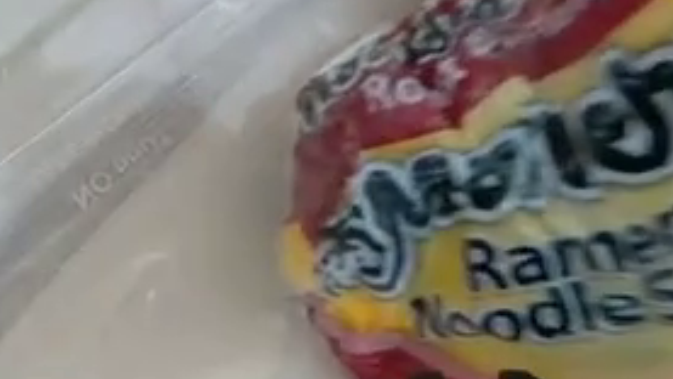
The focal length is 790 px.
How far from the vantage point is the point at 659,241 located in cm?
9.8

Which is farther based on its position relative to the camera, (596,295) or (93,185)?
(93,185)

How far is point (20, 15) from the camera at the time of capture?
0.467 feet

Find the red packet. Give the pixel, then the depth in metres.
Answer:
(652, 188), 0.097 metres

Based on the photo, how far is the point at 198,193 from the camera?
0.497 feet

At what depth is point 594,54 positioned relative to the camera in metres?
0.099

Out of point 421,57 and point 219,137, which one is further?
point 219,137

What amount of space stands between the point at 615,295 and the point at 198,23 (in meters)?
0.090

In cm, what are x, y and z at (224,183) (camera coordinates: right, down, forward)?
(-2.1, -0.1, 15.3)

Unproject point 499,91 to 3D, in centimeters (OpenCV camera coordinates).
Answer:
(2.2, -1.3, 10.7)

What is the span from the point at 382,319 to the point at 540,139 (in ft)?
0.125

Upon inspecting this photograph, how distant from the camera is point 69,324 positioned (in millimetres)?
146

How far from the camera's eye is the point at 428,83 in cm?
11.5

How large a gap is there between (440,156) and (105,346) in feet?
0.250

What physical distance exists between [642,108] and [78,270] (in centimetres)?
10.1

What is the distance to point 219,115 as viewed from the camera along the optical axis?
152mm

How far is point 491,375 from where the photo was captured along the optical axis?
4.54 inches
